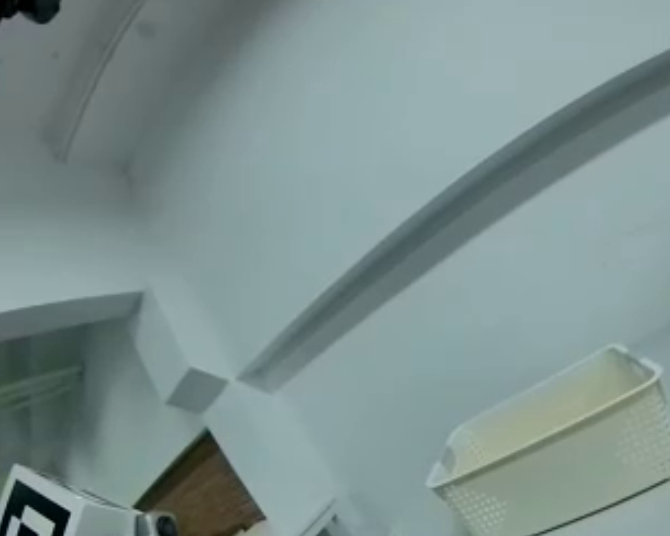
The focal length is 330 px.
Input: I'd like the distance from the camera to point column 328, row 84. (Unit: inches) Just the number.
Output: 55.1
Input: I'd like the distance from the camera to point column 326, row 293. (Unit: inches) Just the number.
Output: 54.5
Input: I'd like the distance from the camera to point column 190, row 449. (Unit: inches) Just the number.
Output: 81.9
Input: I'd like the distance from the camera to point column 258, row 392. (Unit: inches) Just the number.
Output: 65.1
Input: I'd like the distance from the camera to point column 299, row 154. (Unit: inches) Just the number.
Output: 57.1
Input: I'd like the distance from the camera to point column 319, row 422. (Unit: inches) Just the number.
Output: 59.6
